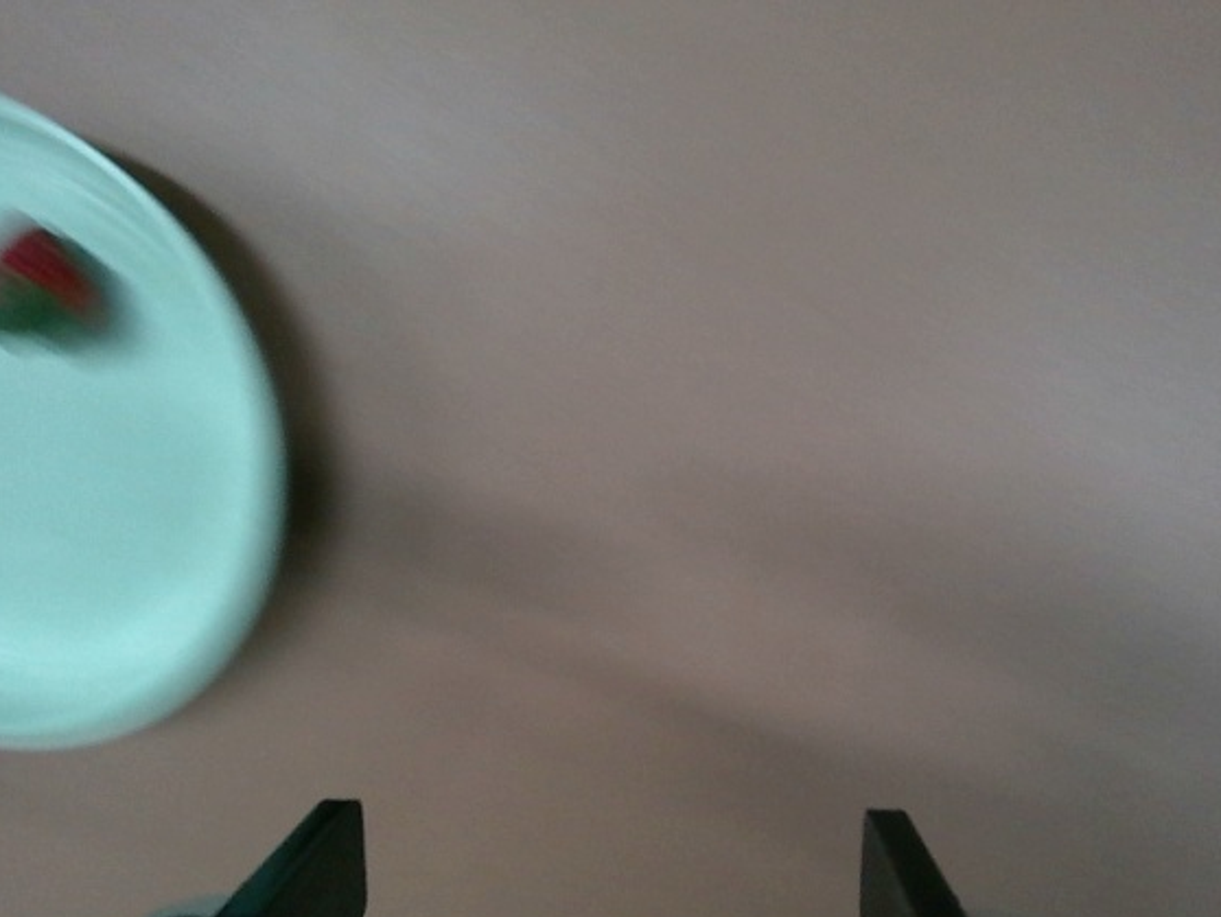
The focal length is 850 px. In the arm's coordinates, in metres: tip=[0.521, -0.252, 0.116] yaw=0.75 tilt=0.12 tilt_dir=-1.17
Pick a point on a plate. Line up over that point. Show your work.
Plate: at (112, 570)
Spot straight below the gripper: (651, 648)
Gap right in the image ≈ -0.180 m
Gap up in the image ≈ 0.030 m
Image right, in the arm's axes = (cos(yaw), sin(yaw)) = (cos(0.75), sin(0.75)) = (0.732, 0.682)
Image up, in the arm's axes = (-sin(yaw), cos(yaw)) = (-0.682, 0.732)
Move = gap right · image right + gap up · image up = -0.180 · (0.732, 0.682) + 0.030 · (-0.682, 0.732) = (-0.152, -0.101) m
Target = tip + move = (0.521, -0.252) + (-0.152, -0.101) = (0.369, -0.353) m
Distance to move = √((-0.152)² + (-0.101)²) = 0.182 m
Lined up before moving (within 0.02 m)? 0.182 ≥ 0.02, so no
